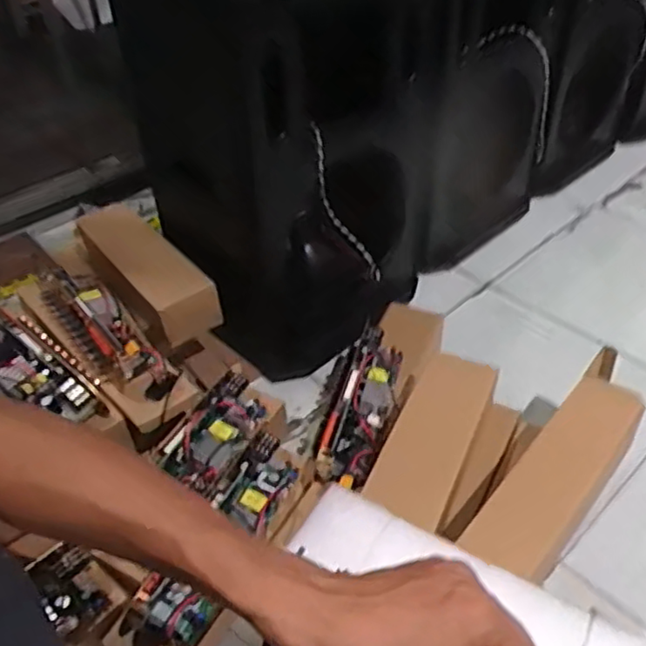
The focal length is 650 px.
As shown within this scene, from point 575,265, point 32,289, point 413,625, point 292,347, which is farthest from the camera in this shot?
point 575,265

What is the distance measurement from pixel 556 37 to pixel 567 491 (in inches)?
33.49

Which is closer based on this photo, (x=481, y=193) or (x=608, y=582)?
(x=608, y=582)

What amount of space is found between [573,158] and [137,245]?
971 mm

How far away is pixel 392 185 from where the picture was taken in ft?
3.630

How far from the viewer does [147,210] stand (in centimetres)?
138.4

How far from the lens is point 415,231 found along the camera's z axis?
1168 millimetres

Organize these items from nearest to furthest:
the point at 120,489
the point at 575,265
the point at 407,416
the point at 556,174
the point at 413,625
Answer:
1. the point at 413,625
2. the point at 120,489
3. the point at 407,416
4. the point at 575,265
5. the point at 556,174

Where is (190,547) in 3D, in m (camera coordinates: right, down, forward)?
(-0.068, 0.114, 0.331)

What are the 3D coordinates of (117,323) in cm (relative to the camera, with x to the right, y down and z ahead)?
(-27.9, 0.1, 88.2)

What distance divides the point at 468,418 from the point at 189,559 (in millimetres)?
520

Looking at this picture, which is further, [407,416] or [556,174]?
[556,174]

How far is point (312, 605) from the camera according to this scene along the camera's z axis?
0.311 m

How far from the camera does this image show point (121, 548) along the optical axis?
0.346 metres

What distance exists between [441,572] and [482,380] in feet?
1.680

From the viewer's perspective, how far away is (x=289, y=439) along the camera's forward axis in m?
0.954

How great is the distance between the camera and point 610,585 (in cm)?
77.6

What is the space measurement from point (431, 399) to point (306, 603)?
0.504 m

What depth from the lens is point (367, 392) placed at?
0.879 m

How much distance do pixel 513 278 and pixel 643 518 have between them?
51.8cm

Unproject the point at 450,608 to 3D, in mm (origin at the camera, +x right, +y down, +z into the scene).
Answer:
(59, 133, 302)

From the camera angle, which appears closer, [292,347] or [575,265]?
[292,347]

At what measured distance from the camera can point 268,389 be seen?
3.369ft
